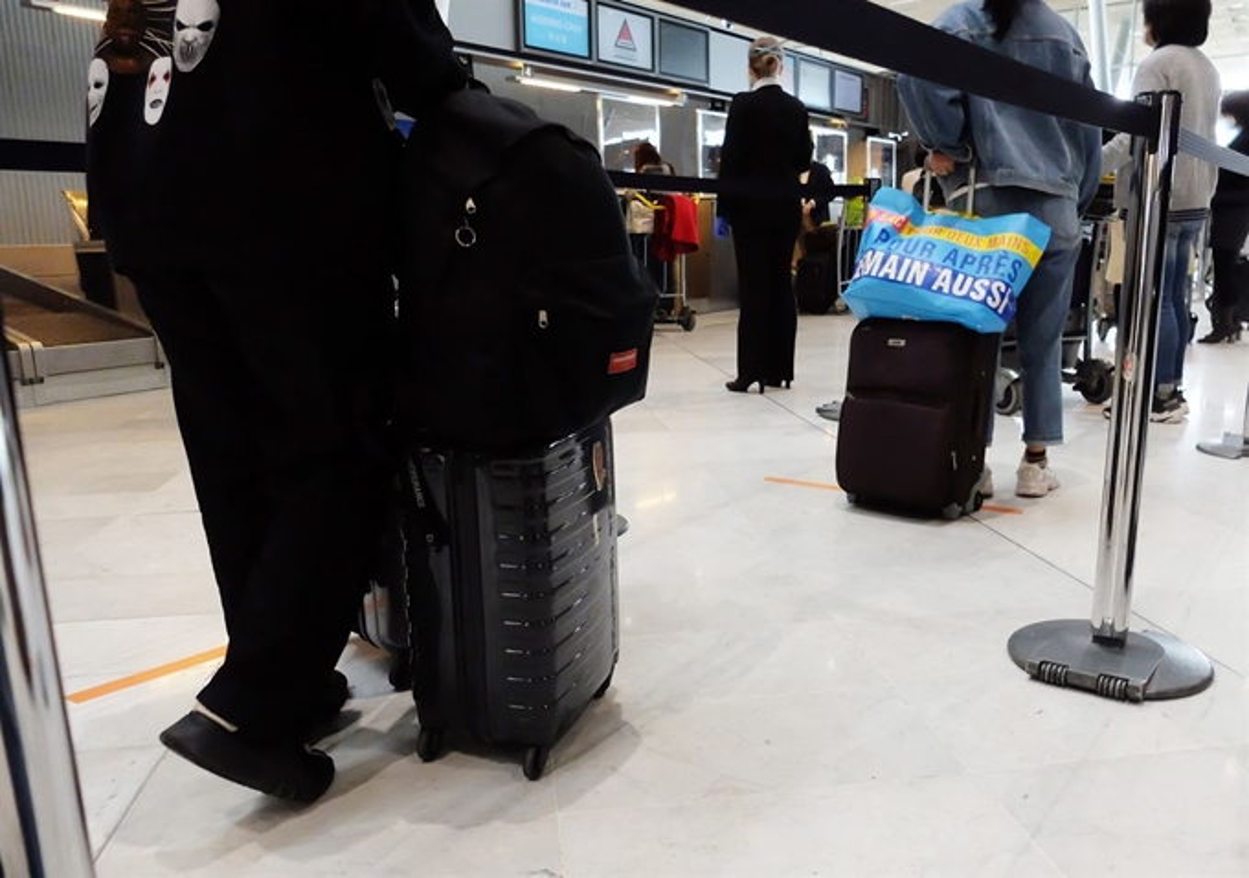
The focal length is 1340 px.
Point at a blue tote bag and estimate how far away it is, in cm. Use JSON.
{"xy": [943, 263], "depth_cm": 298.4}
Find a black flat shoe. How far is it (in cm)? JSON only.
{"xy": [250, 759], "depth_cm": 184.8}
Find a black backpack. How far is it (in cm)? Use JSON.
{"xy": [513, 283], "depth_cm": 180.0}
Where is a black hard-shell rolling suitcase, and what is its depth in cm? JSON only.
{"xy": [515, 594], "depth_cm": 192.4}
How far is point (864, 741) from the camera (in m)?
2.061
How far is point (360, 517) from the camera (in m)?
1.910
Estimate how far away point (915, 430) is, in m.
3.058
